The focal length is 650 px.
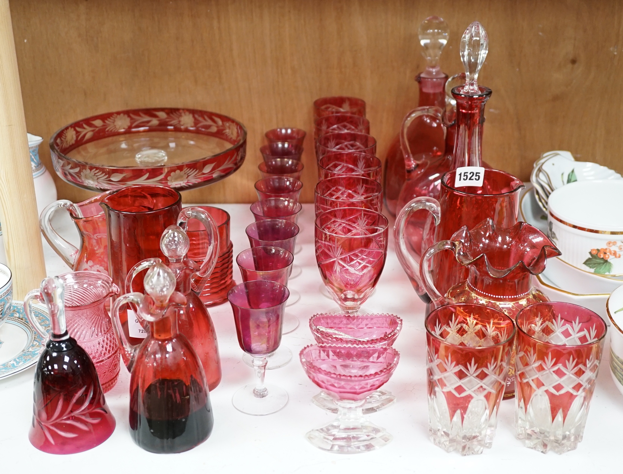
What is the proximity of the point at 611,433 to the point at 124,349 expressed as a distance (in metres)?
0.57

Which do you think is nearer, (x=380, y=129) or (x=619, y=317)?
(x=619, y=317)

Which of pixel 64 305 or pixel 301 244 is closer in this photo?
pixel 64 305

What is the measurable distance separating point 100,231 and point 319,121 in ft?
1.58

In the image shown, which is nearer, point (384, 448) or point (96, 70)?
point (384, 448)

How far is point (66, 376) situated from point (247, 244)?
0.55 m

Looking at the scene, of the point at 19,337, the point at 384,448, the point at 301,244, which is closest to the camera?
the point at 384,448

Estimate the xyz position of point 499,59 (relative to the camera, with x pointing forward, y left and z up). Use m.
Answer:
(1.27, -0.37, 0.35)

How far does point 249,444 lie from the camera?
733 mm

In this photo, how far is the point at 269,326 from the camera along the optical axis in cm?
76

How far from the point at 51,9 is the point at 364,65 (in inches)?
23.9

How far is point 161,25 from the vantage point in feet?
4.12

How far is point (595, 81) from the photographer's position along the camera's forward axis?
1.29m

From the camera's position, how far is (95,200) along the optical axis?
101 cm

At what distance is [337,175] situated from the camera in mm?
1074

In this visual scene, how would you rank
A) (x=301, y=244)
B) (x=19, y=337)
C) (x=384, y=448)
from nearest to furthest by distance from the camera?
1. (x=384, y=448)
2. (x=19, y=337)
3. (x=301, y=244)

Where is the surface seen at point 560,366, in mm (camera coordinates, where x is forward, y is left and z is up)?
(680, -260, -135)

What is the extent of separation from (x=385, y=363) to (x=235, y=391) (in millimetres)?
212

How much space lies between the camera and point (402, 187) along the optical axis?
3.98 feet

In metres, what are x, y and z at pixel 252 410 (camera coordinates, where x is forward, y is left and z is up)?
(0.79, 0.07, -0.21)

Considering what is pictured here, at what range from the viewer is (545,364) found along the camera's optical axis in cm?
68

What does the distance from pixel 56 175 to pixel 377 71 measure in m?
0.71

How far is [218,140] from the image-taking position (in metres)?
1.32
